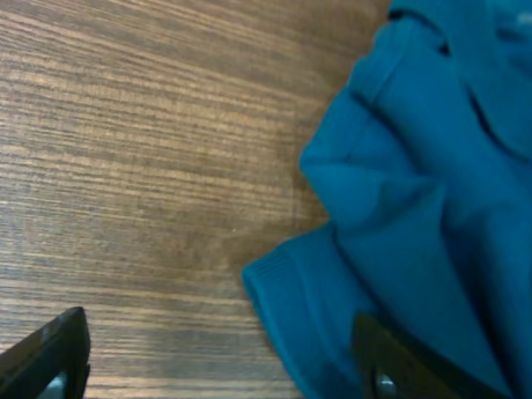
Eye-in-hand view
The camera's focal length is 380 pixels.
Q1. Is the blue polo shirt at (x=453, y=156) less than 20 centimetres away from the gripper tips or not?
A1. Yes

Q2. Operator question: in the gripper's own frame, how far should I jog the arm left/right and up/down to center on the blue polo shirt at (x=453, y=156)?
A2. Right by 9.1 centimetres, up by 2.0 centimetres

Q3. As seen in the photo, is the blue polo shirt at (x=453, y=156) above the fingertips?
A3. Yes

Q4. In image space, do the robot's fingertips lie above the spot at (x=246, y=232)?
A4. No

